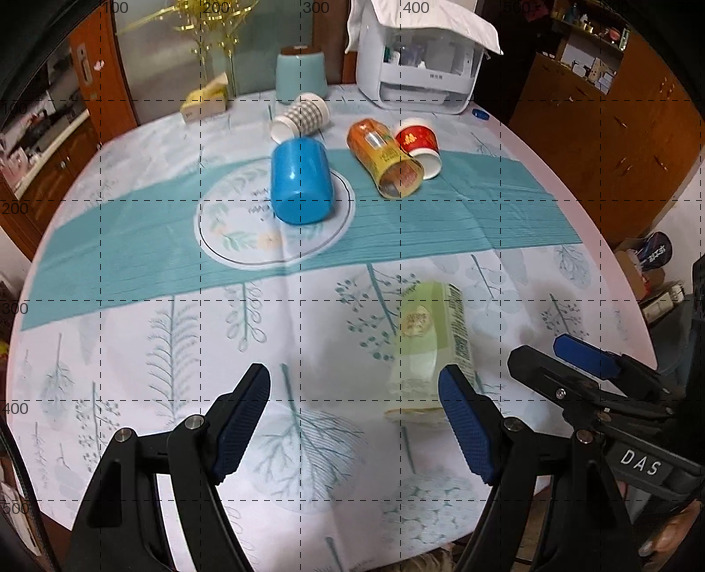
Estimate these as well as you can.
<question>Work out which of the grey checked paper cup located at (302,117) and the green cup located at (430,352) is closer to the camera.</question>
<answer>The green cup</answer>
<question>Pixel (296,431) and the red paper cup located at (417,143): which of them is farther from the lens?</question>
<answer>The red paper cup located at (417,143)</answer>
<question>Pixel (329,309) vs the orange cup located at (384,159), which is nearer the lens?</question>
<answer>Pixel (329,309)</answer>
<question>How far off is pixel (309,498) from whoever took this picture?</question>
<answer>16.7 centimetres</answer>
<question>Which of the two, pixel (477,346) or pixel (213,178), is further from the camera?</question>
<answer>Pixel (213,178)</answer>
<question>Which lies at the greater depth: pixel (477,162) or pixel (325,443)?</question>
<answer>Pixel (477,162)</answer>
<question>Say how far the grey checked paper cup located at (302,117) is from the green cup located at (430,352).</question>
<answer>38.0 centimetres</answer>
